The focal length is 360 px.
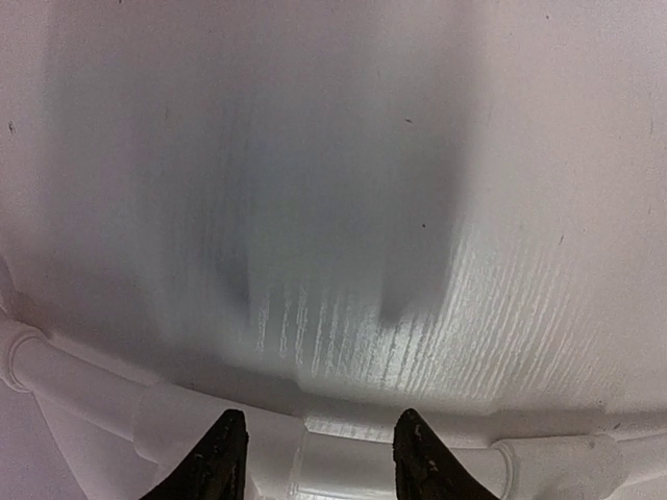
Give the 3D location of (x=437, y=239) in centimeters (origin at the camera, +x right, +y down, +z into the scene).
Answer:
(3.5, -0.1, 10.6)

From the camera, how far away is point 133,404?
0.12 metres

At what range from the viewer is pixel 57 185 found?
0.384 feet

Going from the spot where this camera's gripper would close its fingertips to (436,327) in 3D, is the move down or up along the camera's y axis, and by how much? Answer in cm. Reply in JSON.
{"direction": "up", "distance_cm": 2.3}

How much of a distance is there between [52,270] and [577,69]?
0.22 meters

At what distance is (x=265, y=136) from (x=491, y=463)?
14.7 cm

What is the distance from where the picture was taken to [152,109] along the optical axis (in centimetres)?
10.3

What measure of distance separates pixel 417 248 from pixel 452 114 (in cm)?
4.2

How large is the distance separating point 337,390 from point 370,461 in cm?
3.2

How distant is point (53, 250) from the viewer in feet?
0.42

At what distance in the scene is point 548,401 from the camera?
0.12 m

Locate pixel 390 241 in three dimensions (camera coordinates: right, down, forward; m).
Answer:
(0.020, -0.001, 0.109)

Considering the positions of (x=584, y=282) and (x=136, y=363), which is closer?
(x=584, y=282)

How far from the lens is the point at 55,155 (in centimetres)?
11.3

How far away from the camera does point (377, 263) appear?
112mm

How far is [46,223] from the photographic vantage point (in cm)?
12.4

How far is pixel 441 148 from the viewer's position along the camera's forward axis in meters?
0.10

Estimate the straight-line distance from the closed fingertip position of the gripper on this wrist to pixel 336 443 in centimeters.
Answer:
3.6

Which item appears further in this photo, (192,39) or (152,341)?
(152,341)

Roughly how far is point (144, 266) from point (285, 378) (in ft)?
0.23

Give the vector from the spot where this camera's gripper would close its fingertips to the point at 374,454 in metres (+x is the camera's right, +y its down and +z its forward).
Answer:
(0.019, 0.029, 0.024)

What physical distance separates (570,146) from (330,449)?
135 mm

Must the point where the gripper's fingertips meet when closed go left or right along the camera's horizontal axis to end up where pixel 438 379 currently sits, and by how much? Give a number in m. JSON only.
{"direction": "right", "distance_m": 0.043}

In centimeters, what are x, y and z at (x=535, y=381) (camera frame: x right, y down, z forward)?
(8.6, 5.6, 12.0)

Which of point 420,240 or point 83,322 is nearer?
point 420,240
